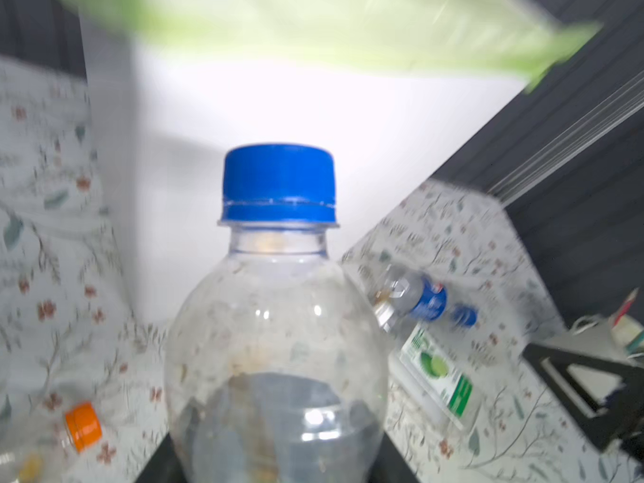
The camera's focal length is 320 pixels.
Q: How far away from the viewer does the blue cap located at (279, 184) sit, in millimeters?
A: approximately 72 millimeters
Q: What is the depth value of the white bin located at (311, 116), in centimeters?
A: approximately 15.9 centimeters
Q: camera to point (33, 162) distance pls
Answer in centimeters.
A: approximately 32.9 centimeters
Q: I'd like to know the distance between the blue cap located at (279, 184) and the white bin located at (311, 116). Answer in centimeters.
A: approximately 9.9 centimeters
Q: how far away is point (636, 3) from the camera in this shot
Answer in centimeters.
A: approximately 54.3 centimeters
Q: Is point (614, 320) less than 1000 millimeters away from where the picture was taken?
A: yes
